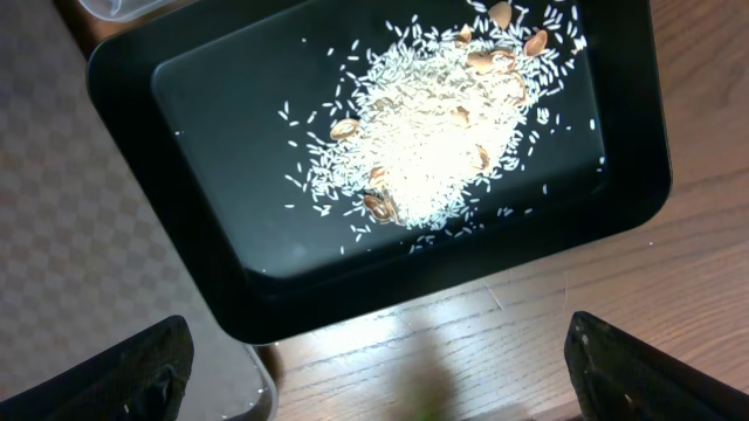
Q1. Does the black tray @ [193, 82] lie on the left-hand or right-hand side of the gripper?
A1. left

Q2. In its own camera frame, must the tool tip rise or drop to point straight at the black tray?
A2. up

Q3. How far to go forward till I'm level with the black tray? Answer in centimeters.
A3. around 16.4 cm

